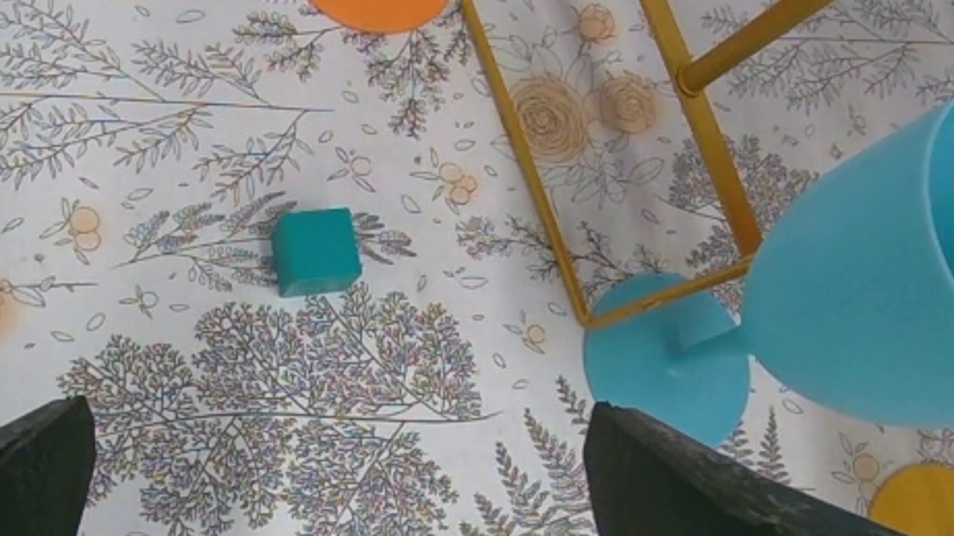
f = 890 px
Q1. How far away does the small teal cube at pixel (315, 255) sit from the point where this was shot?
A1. 0.308 m.

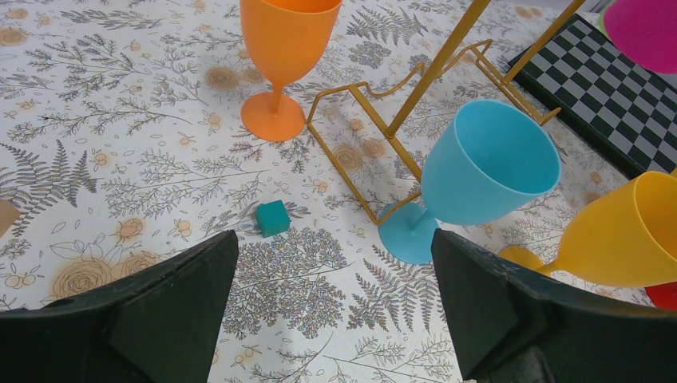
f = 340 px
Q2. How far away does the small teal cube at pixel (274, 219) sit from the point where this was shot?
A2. 0.323 m.

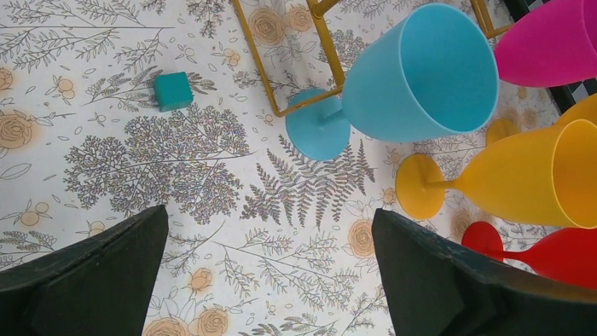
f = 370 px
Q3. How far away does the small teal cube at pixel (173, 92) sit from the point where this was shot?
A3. 0.298 m.

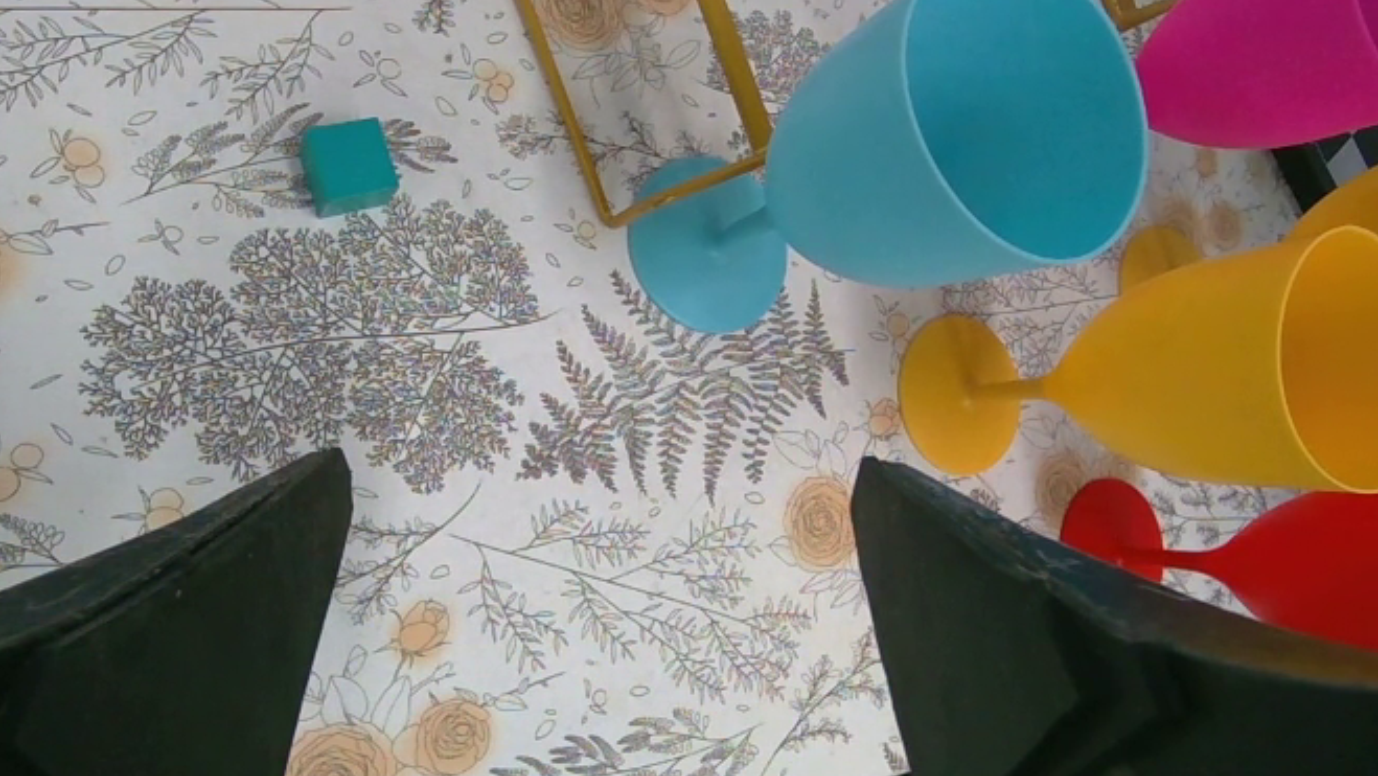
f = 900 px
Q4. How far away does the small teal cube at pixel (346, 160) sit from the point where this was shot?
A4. 0.296 m.

